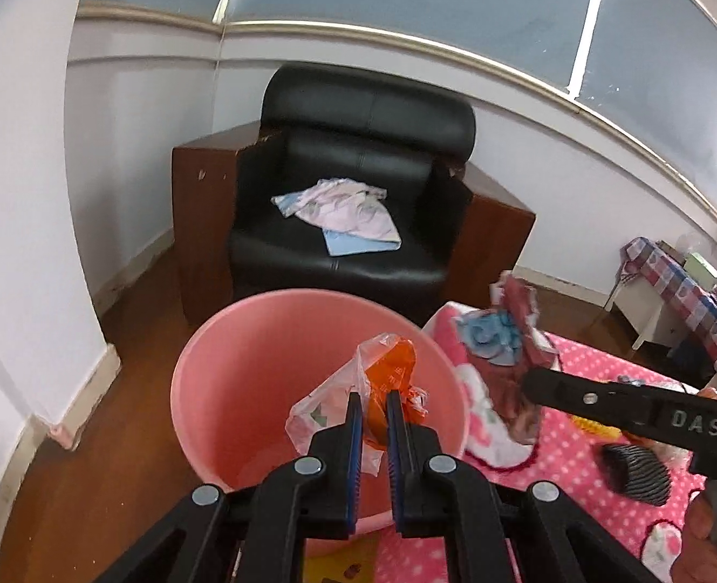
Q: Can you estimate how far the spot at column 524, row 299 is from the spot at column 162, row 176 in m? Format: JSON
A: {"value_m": 1.369}
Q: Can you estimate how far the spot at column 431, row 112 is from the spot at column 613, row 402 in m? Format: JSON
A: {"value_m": 1.242}
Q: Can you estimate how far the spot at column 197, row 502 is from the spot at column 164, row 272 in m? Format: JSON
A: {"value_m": 1.290}
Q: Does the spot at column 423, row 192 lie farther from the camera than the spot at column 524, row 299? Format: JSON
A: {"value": true}
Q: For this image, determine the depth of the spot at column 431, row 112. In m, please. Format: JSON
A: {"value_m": 1.098}
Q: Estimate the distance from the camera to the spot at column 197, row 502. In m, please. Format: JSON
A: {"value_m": 0.060}
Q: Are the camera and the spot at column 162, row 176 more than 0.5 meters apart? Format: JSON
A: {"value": true}
